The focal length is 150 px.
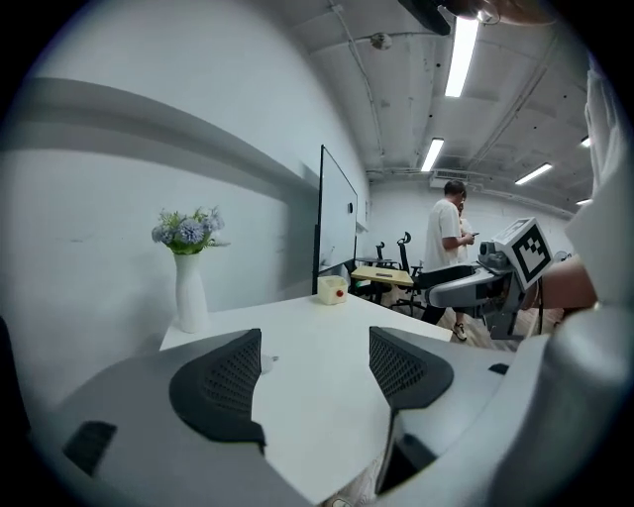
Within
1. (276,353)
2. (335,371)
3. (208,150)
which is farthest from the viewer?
(208,150)

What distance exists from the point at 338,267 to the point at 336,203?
1.33 metres

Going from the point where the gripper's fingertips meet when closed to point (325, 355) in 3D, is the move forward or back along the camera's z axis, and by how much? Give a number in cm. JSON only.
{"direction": "forward", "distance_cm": 22.2}

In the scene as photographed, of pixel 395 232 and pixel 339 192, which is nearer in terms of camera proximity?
pixel 339 192

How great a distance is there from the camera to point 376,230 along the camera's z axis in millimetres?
4236

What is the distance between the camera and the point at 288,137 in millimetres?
811

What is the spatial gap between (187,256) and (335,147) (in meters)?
1.92

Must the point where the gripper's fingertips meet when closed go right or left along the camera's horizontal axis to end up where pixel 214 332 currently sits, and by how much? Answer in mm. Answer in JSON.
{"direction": "left", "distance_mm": 315}

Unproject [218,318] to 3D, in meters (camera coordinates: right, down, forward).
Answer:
(-0.344, 0.228, 0.444)

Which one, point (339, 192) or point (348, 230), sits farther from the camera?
point (348, 230)

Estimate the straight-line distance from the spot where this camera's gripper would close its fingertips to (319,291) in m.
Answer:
0.60

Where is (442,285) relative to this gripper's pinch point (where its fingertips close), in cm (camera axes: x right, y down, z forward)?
(16.4, -1.0, 5.6)

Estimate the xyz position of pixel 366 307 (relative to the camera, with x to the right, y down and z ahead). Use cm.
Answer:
(22.2, 24.1, 62.6)

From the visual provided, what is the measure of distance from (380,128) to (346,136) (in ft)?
3.11

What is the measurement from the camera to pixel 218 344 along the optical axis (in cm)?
6.1

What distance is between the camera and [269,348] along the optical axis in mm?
345

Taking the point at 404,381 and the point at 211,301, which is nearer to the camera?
the point at 404,381

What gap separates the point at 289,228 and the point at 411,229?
3960 mm

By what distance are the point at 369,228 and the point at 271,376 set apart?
179.16 inches

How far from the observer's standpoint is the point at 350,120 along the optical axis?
202.9 cm

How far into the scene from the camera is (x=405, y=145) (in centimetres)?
255.3

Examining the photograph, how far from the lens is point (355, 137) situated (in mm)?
2470

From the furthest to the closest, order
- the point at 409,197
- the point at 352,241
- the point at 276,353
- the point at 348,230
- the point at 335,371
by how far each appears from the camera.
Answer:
the point at 409,197 > the point at 352,241 > the point at 348,230 > the point at 276,353 > the point at 335,371

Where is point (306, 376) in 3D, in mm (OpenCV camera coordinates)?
(-21, 261, 262)

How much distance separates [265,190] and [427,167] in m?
3.71

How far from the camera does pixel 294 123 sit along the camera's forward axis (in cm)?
84.5

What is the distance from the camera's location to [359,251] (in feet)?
12.41
